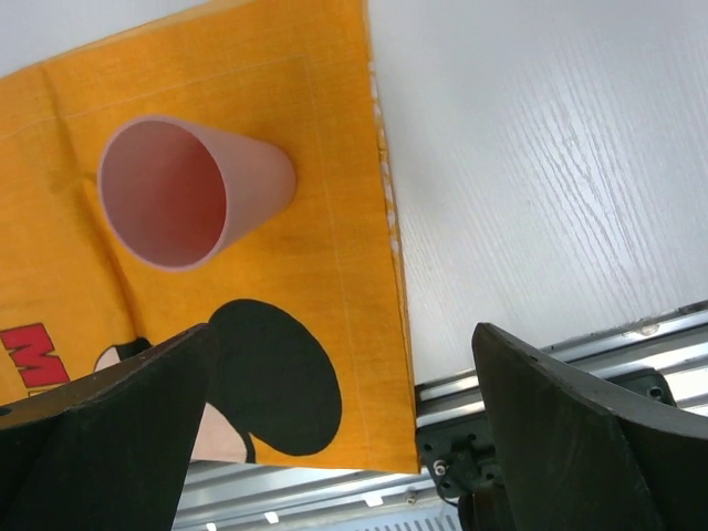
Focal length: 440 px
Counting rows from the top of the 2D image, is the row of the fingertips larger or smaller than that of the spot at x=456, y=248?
larger
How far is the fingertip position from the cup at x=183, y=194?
8.2 in
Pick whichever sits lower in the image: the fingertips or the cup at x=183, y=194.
the fingertips
